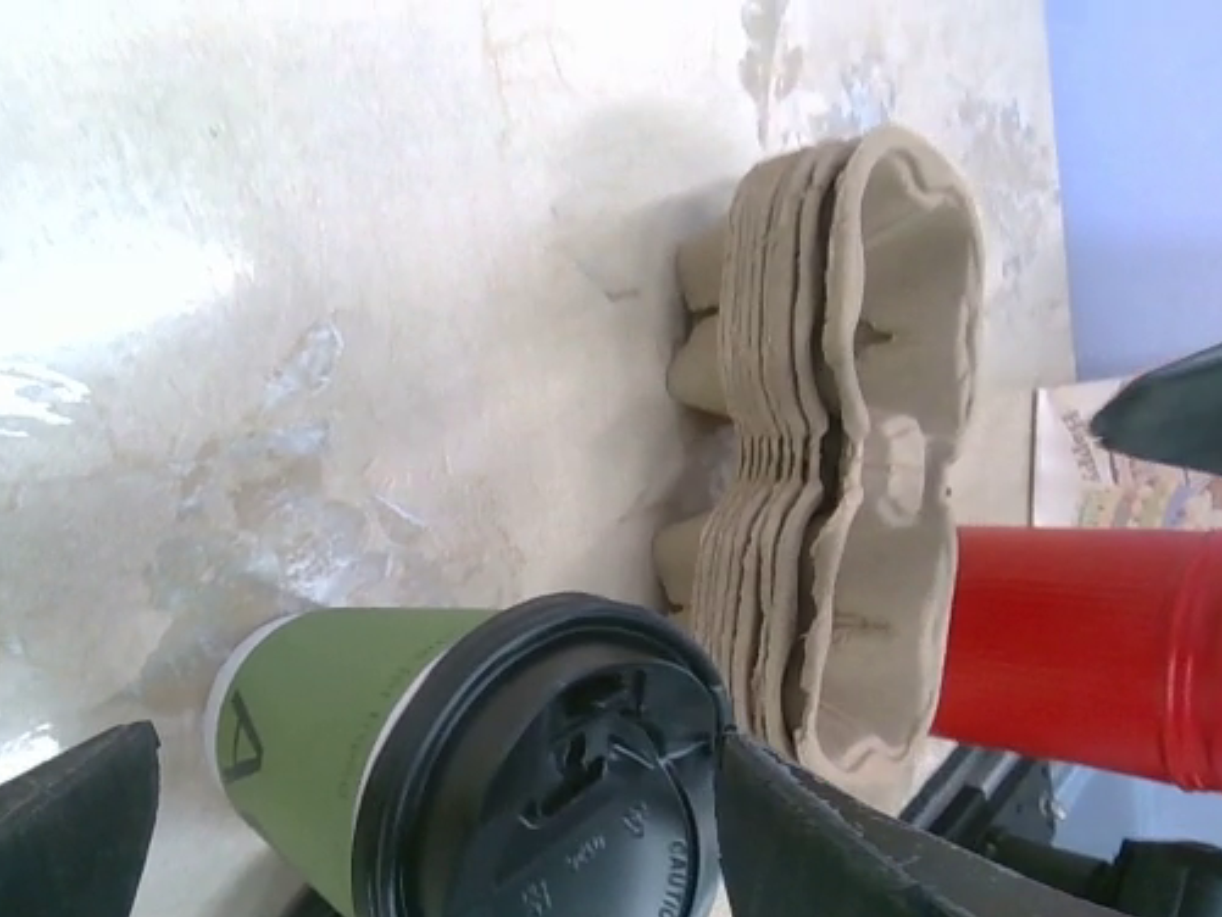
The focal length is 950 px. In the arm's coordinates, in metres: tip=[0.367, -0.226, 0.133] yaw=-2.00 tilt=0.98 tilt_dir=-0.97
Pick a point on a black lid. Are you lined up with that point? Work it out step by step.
Black lid: pixel (547, 854)
Going straight down, the gripper lands at: (156, 667)
Error right in the image: about 0.031 m
Error up in the image: about -0.025 m
Image right, in the arm's axes = (cos(yaw), sin(yaw)) = (cos(-2.00), sin(-2.00)) = (-0.416, -0.909)
Image up, in the arm's axes = (-sin(yaw), cos(yaw)) = (0.909, -0.416)
Move = error right * image right + error up * image up = 0.031 * (-0.416, -0.909) + (-0.025) * (0.909, -0.416) = (-0.036, -0.018) m
Target = tip + move = (0.367, -0.226) + (-0.036, -0.018) = (0.331, -0.244) m
Distance to move = sqrt((-0.036)^2 + (-0.018)^2) = 0.040 m
Lined up (within 0.02 m)? 0.040 >= 0.02, so no
